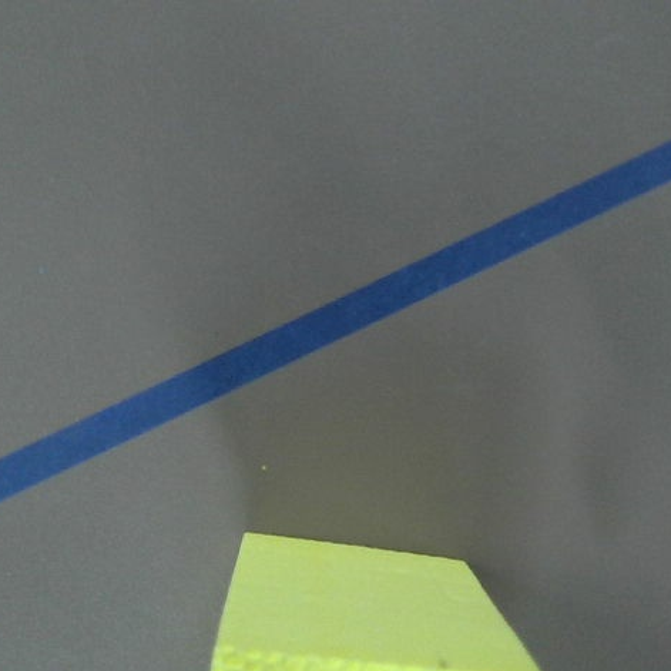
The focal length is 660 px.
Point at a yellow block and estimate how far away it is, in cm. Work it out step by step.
Location: (318, 611)
Edge pixels: (225, 608), (495, 608)
Span in the image = 495 - 225 = 270 px
Actual span: about 6.0 cm
Depth = focal length * actual span / span in the image = 660 * 6.0 / 270 = 14.7 cm
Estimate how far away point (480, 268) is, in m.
0.177
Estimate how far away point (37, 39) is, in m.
0.164
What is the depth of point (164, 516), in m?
0.174
